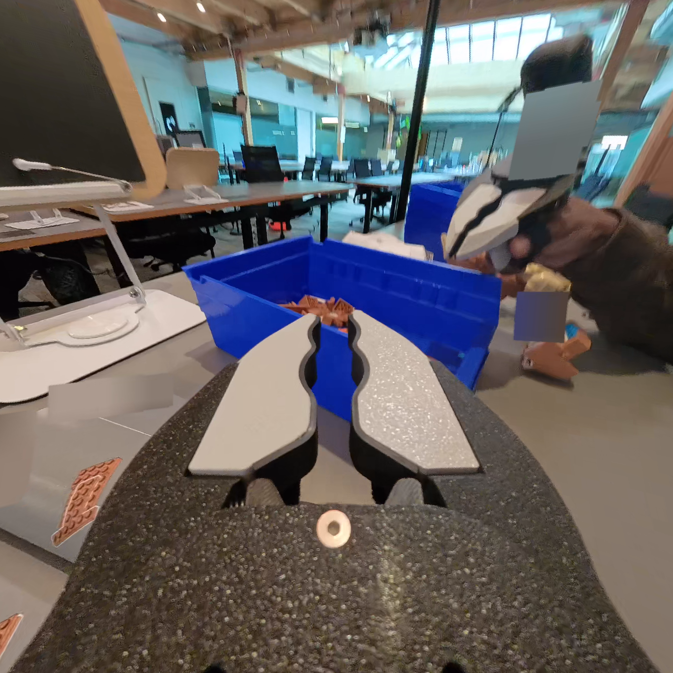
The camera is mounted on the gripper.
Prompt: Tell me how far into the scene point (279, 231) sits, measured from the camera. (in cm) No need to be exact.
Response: Roughly 419 cm from the viewpoint.

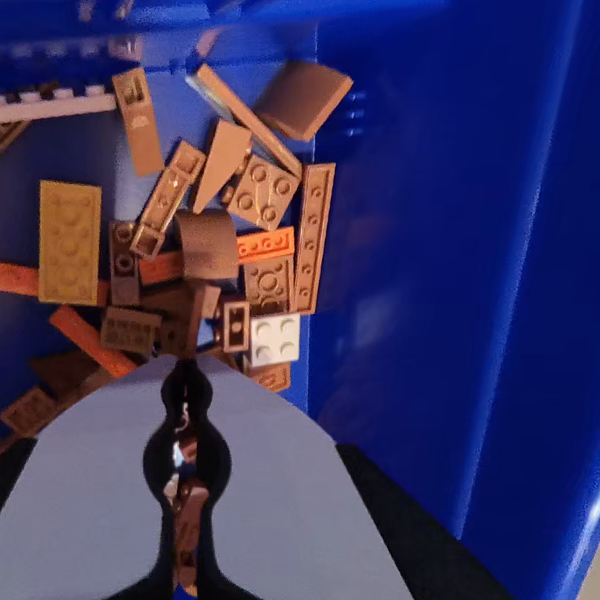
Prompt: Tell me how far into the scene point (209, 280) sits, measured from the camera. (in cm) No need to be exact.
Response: Roughly 16 cm from the viewpoint.

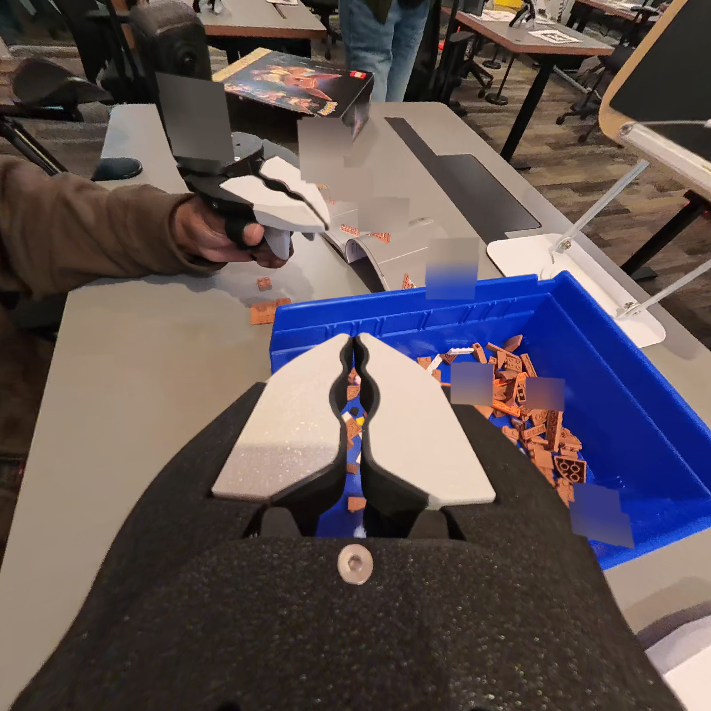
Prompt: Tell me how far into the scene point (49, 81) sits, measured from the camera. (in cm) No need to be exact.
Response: Roughly 42 cm from the viewpoint.

